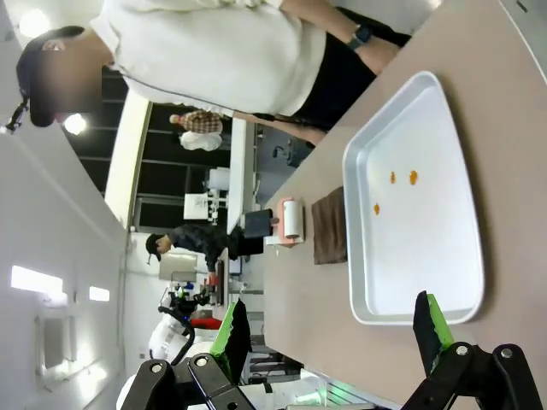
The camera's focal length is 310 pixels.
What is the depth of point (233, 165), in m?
2.368
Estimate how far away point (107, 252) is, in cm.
448.5
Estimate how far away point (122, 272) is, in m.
5.462
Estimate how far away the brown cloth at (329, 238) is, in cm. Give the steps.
Physical size ≈ 15.8 cm
Edges: (327, 195), (331, 263)
Size in the image = √((331 - 327)² + (263 - 195)²) = 68 px
Depth = focal length · physical size / size in the image = 310 · 15.8 / 68 = 72.0 cm
